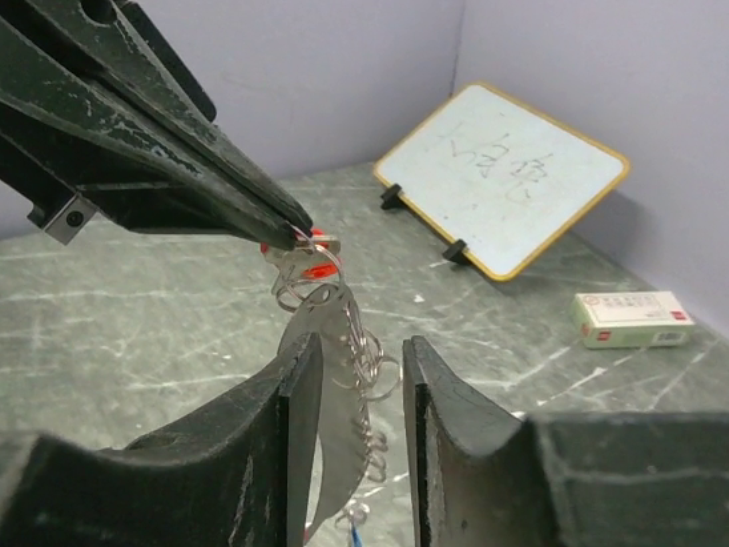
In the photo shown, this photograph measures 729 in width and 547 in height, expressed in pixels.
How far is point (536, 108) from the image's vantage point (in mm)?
758

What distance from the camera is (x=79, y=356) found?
1.693ft

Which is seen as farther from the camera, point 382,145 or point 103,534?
point 382,145

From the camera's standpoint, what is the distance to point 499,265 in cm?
60.5

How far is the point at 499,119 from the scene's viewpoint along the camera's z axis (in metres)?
0.72

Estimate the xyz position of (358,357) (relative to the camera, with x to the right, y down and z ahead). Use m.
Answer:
(-0.002, 0.028, 0.174)

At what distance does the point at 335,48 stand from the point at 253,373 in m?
0.49

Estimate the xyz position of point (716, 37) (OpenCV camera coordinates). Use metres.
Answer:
(0.362, -0.243, 0.524)

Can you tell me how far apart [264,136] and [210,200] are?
0.66m

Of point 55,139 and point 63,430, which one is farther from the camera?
point 63,430

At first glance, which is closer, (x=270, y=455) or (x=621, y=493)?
(x=621, y=493)

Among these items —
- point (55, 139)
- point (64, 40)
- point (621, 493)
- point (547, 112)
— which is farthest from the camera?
point (547, 112)

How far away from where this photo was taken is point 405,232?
71.0cm

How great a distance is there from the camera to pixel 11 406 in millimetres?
467

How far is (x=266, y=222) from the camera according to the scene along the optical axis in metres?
0.15

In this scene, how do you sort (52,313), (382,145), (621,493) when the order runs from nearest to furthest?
1. (621,493)
2. (52,313)
3. (382,145)

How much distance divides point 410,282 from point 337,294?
46.4 cm

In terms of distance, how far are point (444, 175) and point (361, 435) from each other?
0.58 metres

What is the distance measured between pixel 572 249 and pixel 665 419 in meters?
0.72

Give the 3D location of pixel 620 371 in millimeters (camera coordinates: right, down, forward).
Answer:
(265, 102, 528)

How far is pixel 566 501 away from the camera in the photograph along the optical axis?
0.03 m

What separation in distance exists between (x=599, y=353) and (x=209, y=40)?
59.8cm

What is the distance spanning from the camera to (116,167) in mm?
172
